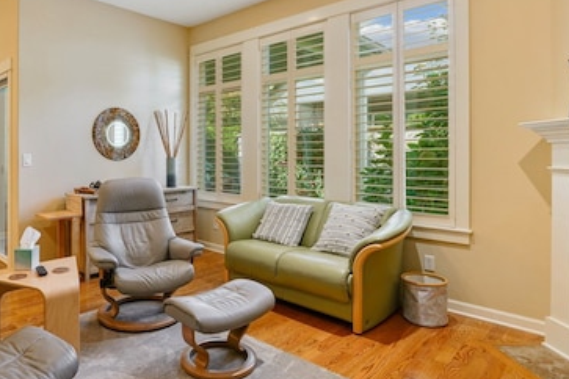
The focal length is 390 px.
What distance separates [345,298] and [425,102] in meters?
1.76

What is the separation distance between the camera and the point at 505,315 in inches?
130

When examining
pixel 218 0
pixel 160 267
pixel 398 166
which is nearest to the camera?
pixel 160 267

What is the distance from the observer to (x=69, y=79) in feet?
12.7

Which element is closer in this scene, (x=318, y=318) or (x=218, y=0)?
(x=318, y=318)

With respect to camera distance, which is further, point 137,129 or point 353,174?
point 137,129

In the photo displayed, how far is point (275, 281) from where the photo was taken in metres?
3.36

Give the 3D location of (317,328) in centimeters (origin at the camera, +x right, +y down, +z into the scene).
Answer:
(21, 103, 311)

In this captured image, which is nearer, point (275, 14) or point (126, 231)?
point (126, 231)

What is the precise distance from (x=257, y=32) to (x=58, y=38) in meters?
2.20

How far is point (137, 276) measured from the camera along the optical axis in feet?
9.12

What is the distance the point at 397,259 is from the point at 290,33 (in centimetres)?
256

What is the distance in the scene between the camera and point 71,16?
12.6 feet

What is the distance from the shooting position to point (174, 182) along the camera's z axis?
4.72 m

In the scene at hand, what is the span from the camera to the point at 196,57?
5115 mm

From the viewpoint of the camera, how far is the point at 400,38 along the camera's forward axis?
11.6 feet

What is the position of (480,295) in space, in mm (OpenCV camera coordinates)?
(1464, 798, 3394)

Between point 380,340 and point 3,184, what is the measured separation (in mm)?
4134

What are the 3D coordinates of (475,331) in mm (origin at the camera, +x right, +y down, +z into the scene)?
(1339, 1010, 3200)

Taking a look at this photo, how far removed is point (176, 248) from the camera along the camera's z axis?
3236 mm

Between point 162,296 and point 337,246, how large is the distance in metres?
1.54

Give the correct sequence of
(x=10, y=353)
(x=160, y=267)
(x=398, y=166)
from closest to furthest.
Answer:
(x=10, y=353), (x=160, y=267), (x=398, y=166)

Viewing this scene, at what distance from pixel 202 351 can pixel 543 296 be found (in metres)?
2.41
